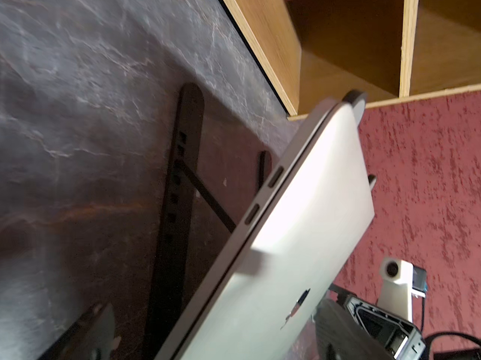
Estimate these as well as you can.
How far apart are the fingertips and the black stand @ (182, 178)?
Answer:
Around 4.6 in
